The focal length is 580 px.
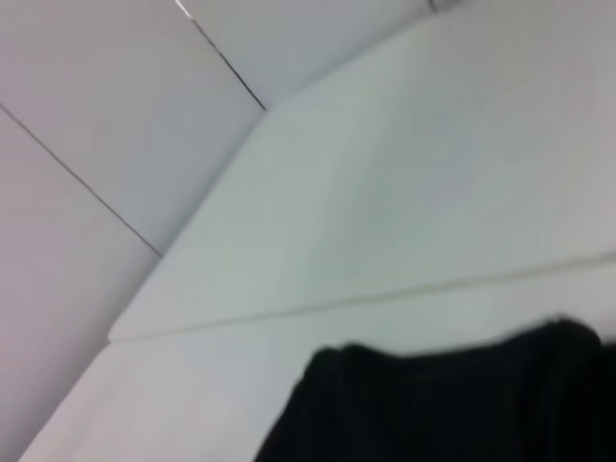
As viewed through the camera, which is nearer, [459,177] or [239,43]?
[459,177]

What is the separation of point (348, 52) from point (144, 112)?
0.367 meters

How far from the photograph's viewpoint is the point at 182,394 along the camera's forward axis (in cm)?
59.6

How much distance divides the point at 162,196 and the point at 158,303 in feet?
0.783

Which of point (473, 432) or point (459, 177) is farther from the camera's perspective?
point (459, 177)

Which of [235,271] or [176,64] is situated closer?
[235,271]

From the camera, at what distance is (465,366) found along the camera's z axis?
377mm

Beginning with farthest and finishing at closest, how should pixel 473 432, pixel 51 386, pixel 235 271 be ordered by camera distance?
pixel 51 386 → pixel 235 271 → pixel 473 432

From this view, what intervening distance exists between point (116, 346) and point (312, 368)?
42.7 cm

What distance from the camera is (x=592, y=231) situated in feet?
1.312

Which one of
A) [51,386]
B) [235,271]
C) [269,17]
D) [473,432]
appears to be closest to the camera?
[473,432]

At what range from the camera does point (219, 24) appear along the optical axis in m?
1.068

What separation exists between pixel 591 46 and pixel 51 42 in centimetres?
74.1

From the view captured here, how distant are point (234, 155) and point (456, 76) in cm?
51.6

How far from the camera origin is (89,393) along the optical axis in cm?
74.9

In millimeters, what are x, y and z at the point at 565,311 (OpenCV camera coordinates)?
(157, 49, 368)

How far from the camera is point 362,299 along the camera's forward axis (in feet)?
1.693

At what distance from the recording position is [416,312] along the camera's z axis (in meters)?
0.456

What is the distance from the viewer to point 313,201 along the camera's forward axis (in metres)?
0.730

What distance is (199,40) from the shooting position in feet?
3.571

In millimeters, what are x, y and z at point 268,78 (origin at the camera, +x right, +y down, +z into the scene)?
(-88, -298, 1125)

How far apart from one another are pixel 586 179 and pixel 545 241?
0.062 m

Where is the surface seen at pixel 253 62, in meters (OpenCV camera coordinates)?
(-0.114, -0.324, 1.108)
